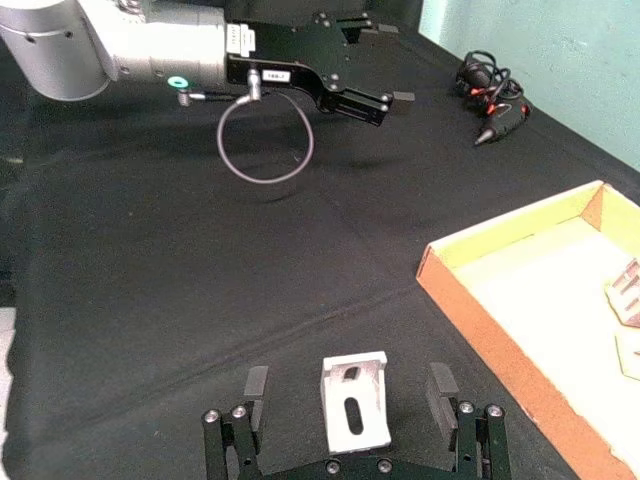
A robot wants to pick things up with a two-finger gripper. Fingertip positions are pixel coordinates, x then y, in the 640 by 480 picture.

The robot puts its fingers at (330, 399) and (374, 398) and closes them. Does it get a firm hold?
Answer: No

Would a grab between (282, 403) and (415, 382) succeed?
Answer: Yes

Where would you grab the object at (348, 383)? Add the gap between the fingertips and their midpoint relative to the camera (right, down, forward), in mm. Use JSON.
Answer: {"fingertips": [[304, 415], [401, 400]], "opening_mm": 58, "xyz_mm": [20, 97, 227]}

